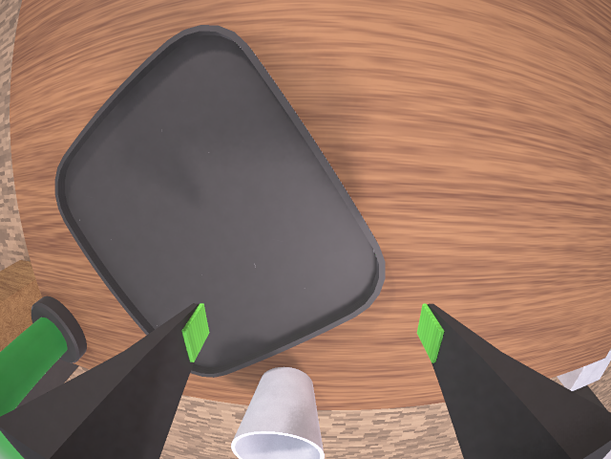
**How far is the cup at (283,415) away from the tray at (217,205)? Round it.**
17 cm

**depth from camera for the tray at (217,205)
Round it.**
21 cm

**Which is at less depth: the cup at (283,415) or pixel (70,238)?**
the cup at (283,415)

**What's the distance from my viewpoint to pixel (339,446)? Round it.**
132 cm

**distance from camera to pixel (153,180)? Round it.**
20 cm

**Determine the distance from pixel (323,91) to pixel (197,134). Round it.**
9 cm

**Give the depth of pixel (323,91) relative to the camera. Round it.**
18 cm

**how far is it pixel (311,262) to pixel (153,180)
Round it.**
14 cm

